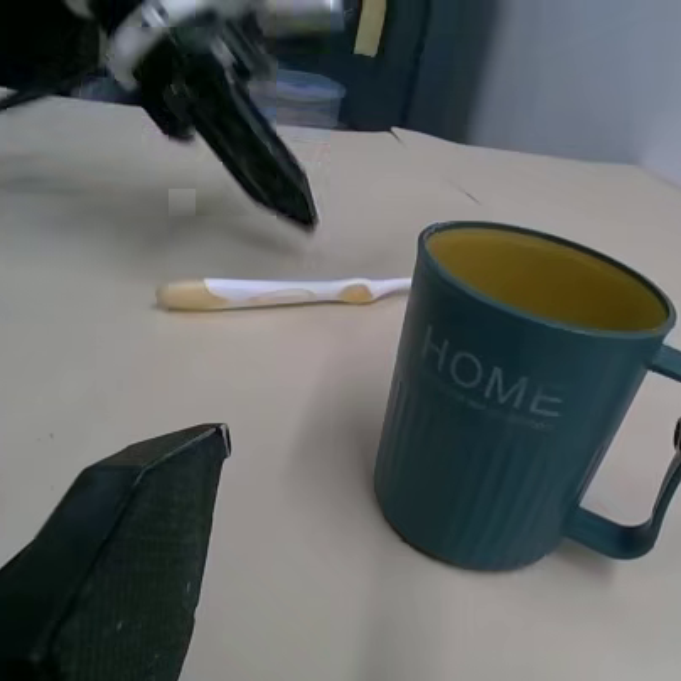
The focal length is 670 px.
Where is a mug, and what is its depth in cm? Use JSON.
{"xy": [533, 336], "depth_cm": 16.0}
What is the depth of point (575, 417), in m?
0.17
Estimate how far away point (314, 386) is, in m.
0.27
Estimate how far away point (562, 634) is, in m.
0.20
